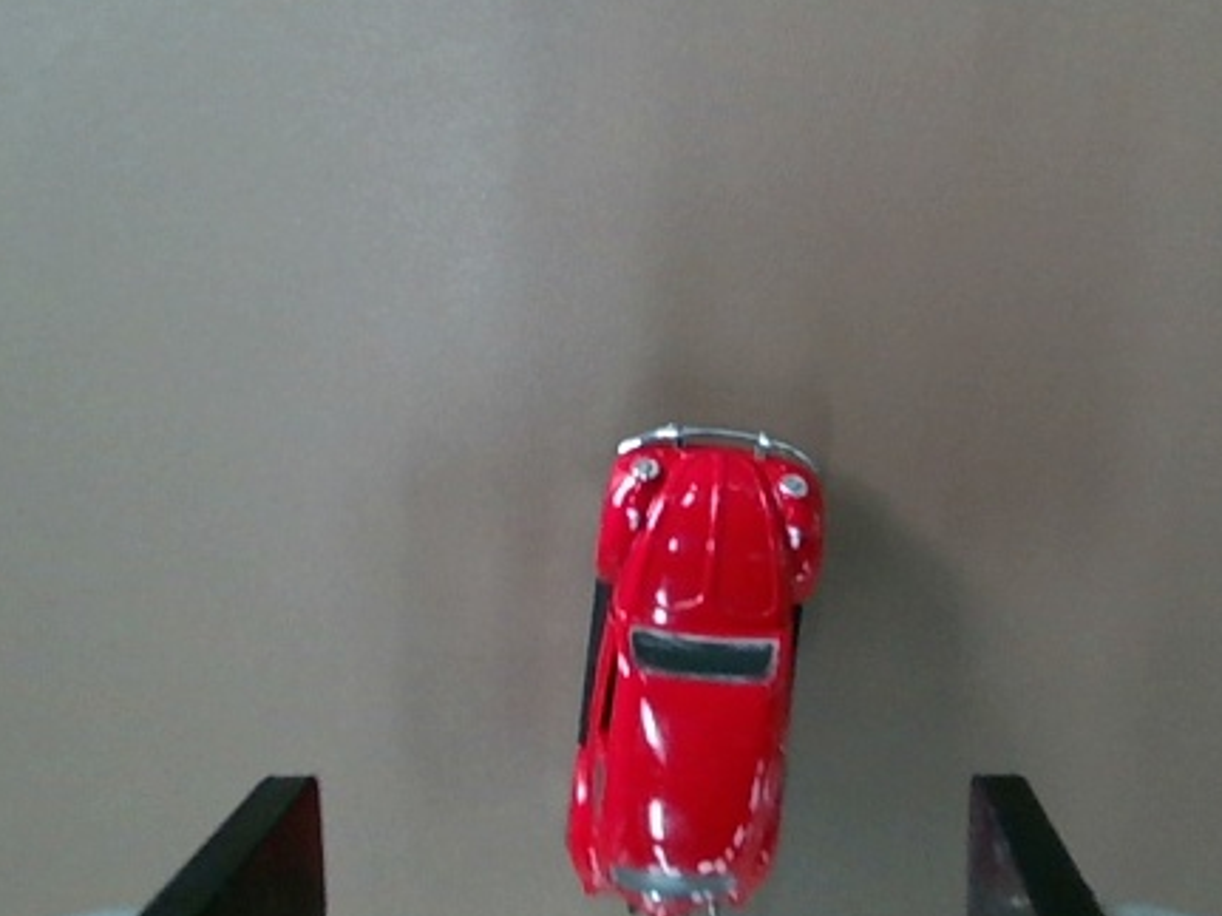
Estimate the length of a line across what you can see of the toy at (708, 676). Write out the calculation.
Real span ≈ 3.8 cm
Edge pixels: (587, 664), (790, 685)
Span in pixels = √((790 − 587)² + (685 − 664)²) = 204 px
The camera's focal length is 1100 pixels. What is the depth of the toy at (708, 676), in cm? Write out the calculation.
Distance from the camera = focal length × real span ÷ span in pixels = 1100 × 3.8 ÷ 204 = 20.5 cm
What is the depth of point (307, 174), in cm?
21.8
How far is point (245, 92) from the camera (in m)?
0.215
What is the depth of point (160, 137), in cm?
21.5
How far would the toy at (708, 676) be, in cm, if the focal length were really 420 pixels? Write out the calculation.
Distance from the camera = focal length × real span ÷ span in pixels = 420 × 3.8 ÷ 204 = 7.8 cm
